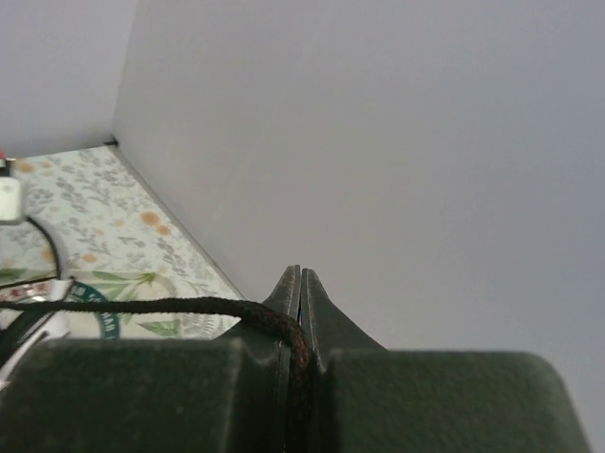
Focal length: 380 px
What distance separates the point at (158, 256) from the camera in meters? 0.769
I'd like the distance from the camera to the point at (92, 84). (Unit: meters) 0.805
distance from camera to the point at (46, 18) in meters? 0.649
